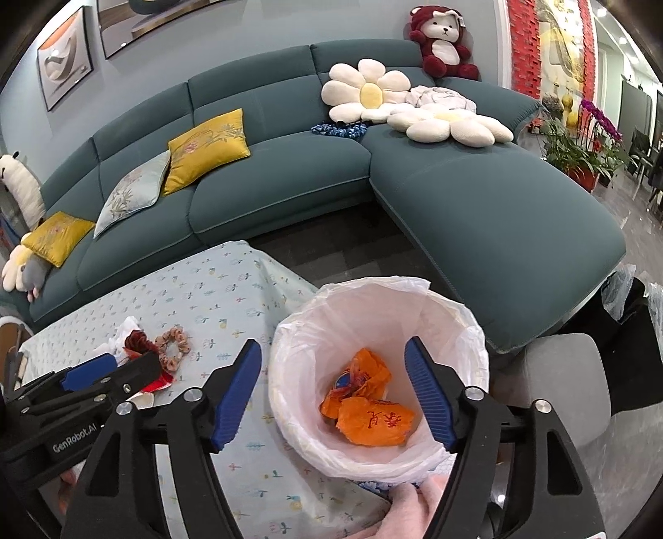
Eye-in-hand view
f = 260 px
Prompt: Estimate the real-world distance between the spot at column 259, row 410 and the spot at column 312, row 486.
(1) 18.2 centimeters
(2) 7.0 centimeters
(3) 4.3 centimeters
(4) 11.3 centimeters
Response: 4

Prompt: At what distance from the camera does the spot at column 312, row 486 appear?
(1) 22.2 centimeters
(2) 4.9 centimeters
(3) 2.3 centimeters
(4) 10.5 centimeters
Response: 1

Prompt: What distance separates the spot at column 222, row 438 from the spot at column 302, row 92?
(1) 494.4 centimeters
(2) 909.8 centimeters
(3) 146.0 centimeters
(4) 268.7 centimeters
Response: 3

Prompt: From where the camera stands, is the spot at column 302, row 92 or the spot at column 516, row 112 closer?
(1) the spot at column 302, row 92
(2) the spot at column 516, row 112
Response: 2

Prompt: How far away from the viewer does the spot at column 259, row 410 sit?
(1) 27.1 centimeters
(2) 55.4 centimeters
Response: 1

Prompt: Could you work out the distance between the spot at column 416, row 136 and the spot at column 304, row 471?
(1) 93.3 centimeters
(2) 31.9 centimeters
(3) 159.7 centimeters
(4) 54.6 centimeters
Response: 1

Prompt: Camera-to-spot at column 304, row 471 range?
(1) 31.9 centimeters
(2) 22.8 centimeters
Response: 2

